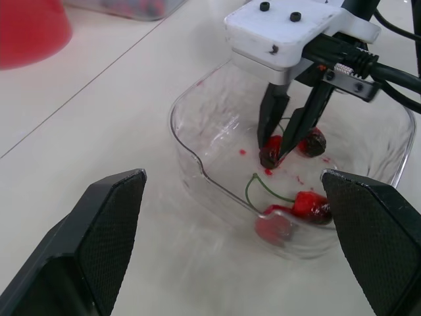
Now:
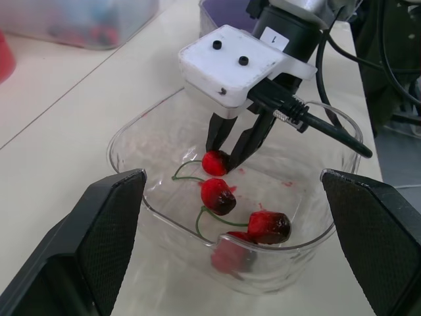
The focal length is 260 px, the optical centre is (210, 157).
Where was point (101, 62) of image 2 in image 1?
[149, 34]
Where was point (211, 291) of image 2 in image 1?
[252, 253]
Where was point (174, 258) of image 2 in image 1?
[219, 220]
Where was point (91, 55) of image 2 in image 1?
[139, 26]
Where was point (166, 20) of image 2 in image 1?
out of view
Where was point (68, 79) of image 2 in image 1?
[119, 49]
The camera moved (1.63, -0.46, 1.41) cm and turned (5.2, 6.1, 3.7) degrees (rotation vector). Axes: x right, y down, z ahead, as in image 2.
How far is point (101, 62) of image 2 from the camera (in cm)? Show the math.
Same point in image 1: (149, 34)
Lens distortion: small
Corrected for the turn = (149, 34) rotated by (-5.2, -6.1, -3.7) degrees = (115, 63)
Disparity in x = 115 − 101 = 14 px
Pixels from centre = 115 − 210 = -95 px
Depth = (focal length × move right − pixels from centre × move ahead) ÷ disparity = (260 × 1.63 − (-95) × 1.41) ÷ 14 = (423.8 − (-133.95)) ÷ 14 = 557.75 ÷ 14 = 39.8 cm
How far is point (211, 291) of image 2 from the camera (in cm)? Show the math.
Same point in image 1: (252, 253)
Lens distortion: small
Corrected for the turn = (252, 253) rotated by (-5.2, -6.1, -3.7) degrees = (232, 277)
Disparity in x = 232 − 211 = 21 px
Pixels from centre = 232 − 210 = 22 px
Depth = (focal length × move right − pixels from centre × move ahead) ÷ disparity = (260 × 1.63 − 22 × 1.41) ÷ 21 = (423.8 − 31.02) ÷ 21 = 392.78 ÷ 21 = 18.7 cm
